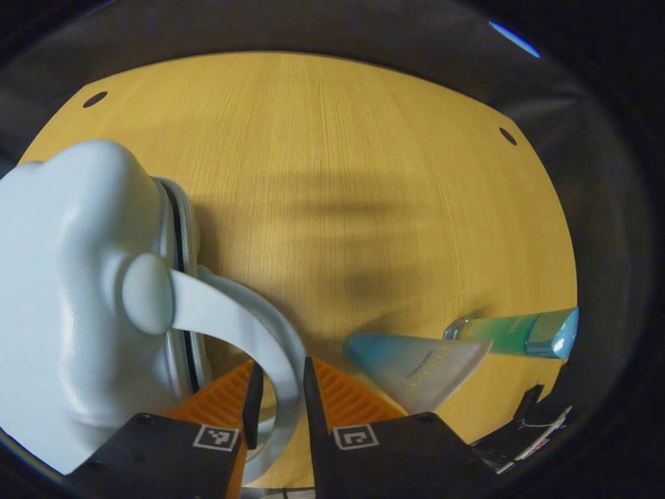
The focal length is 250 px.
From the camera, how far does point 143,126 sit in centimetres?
20.8

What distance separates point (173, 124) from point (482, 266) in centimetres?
42.7

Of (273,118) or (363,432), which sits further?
(273,118)

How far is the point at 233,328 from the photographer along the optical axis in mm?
99

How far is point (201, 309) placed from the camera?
9.3cm

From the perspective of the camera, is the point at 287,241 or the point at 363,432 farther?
the point at 287,241

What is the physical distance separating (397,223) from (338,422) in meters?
0.216

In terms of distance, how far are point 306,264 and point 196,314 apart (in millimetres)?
133

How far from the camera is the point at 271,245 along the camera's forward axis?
0.702ft

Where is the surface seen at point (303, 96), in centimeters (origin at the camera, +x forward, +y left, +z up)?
(26.8, 2.5, 23.1)

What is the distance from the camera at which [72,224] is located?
0.174 ft

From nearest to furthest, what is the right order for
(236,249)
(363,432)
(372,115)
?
(363,432)
(236,249)
(372,115)

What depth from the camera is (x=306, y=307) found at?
210mm

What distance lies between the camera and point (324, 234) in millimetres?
228

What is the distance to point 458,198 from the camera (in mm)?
282

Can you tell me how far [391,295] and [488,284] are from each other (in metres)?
0.150

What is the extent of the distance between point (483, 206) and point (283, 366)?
12.90 inches

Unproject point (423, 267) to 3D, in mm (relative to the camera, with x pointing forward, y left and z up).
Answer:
(248, -97, -20)

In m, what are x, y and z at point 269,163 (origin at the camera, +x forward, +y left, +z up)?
(0.231, 0.060, 0.101)

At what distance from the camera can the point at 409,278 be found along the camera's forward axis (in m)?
0.241

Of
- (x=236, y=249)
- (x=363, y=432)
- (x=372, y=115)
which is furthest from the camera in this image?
(x=372, y=115)

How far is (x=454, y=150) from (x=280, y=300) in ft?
1.077
